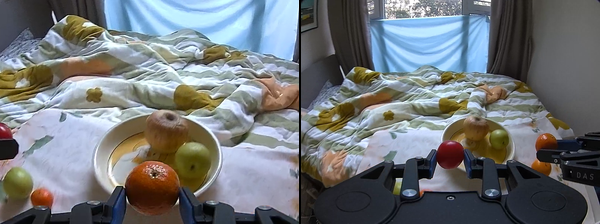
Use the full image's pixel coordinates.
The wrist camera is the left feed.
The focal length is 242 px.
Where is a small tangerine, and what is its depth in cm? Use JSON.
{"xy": [42, 198], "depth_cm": 31.2}
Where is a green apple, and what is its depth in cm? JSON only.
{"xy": [192, 160], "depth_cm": 32.5}
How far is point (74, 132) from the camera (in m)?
0.460
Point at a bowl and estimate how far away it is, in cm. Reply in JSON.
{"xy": [214, 148], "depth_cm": 36.3}
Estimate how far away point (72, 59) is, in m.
0.988
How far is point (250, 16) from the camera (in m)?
1.238
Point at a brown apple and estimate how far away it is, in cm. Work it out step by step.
Location: (166, 130)
Opposite edges: (144, 130), (188, 133)
Span in the image = √((188 − 144)² + (133 − 130)²) = 44 px
Actual span ≈ 6.7 cm
Distance from the camera = focal length × actual span / span in the image = 242 × 6.7 / 44 = 36.9 cm
